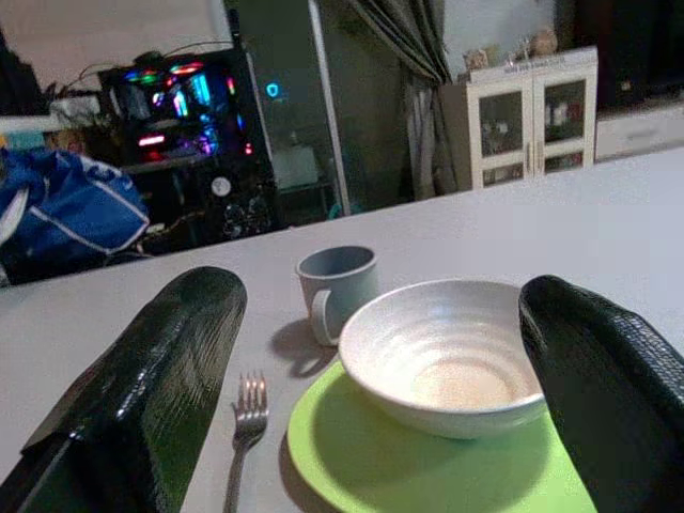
whether pixel 306,374 is farther from the viewer than the fork
Return a boolean.
Answer:
True
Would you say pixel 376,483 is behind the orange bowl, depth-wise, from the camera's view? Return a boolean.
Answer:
Orange bowl not found
